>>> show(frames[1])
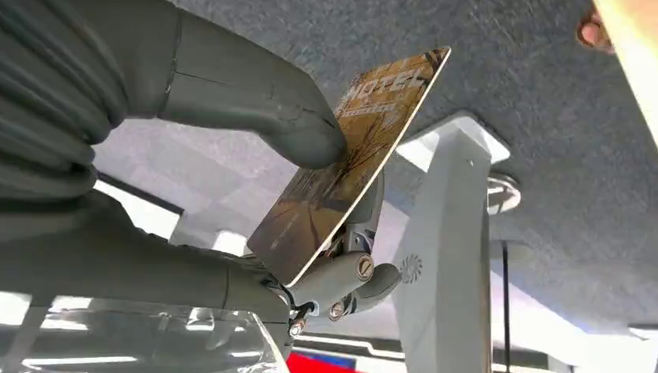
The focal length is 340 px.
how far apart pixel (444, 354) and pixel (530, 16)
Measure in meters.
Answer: 0.853 m
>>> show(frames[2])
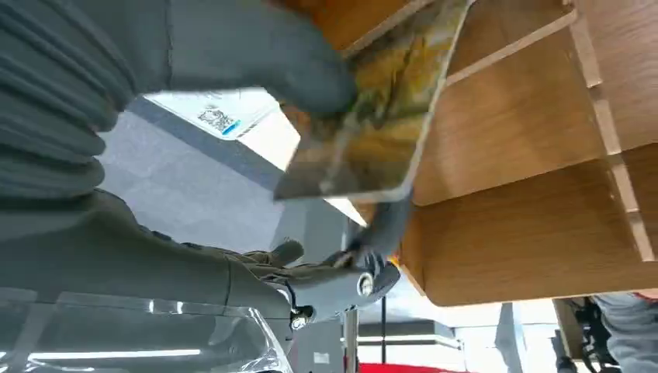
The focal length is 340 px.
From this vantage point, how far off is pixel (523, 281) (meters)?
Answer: 0.154 m
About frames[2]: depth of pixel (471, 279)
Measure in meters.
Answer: 0.168 m
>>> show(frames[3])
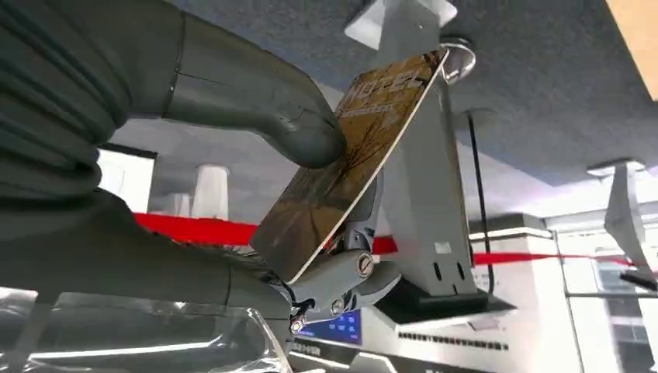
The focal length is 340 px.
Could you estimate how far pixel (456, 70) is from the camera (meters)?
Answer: 1.512 m
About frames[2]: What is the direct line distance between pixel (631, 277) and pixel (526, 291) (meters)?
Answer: 0.038 m
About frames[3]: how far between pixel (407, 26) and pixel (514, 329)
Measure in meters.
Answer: 4.828 m
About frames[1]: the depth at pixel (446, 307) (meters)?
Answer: 0.912 m
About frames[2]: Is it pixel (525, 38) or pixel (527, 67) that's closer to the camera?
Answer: Pixel (525, 38)
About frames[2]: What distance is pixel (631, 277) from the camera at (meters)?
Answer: 0.131 m
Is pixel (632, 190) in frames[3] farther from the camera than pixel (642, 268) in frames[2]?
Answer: Yes
